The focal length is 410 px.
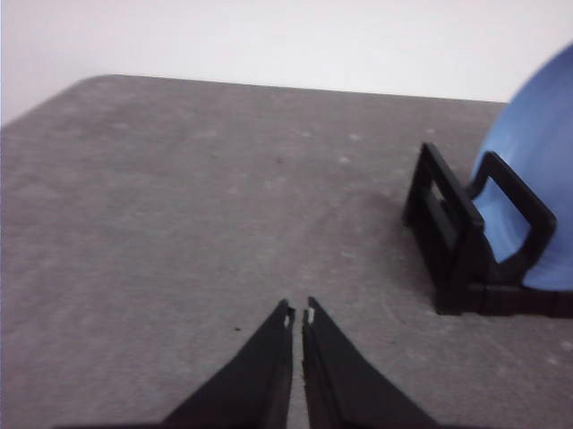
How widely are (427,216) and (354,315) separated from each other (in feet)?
0.357

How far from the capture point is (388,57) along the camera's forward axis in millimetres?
671

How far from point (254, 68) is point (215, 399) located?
2.225 feet

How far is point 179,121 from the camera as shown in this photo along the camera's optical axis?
554mm

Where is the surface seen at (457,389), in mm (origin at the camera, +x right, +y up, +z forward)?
(93, -103, 239)

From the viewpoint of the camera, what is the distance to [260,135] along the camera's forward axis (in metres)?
0.530

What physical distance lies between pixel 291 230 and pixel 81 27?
562 mm

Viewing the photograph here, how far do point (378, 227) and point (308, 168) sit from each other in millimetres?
125

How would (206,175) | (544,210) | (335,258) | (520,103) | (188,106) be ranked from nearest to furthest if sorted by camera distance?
(544,210)
(335,258)
(520,103)
(206,175)
(188,106)

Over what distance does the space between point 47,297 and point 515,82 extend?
725mm

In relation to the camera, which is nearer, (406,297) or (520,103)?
(406,297)

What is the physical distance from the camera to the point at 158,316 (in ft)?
0.889

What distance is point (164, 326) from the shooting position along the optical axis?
26.5 cm

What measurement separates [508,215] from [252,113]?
1.257 ft

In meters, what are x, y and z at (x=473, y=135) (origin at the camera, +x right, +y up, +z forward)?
(0.243, 0.109, 0.567)

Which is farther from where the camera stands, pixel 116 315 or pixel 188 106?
pixel 188 106

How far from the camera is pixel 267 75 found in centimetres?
69.5

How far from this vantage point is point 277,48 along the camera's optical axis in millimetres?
670

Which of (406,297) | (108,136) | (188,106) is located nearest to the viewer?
(406,297)

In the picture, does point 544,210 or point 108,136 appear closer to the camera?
point 544,210

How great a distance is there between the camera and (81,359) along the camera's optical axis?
9.48 inches

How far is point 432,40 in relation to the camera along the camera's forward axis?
65.4 cm

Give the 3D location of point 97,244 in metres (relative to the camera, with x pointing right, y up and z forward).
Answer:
(-0.161, -0.025, 0.329)
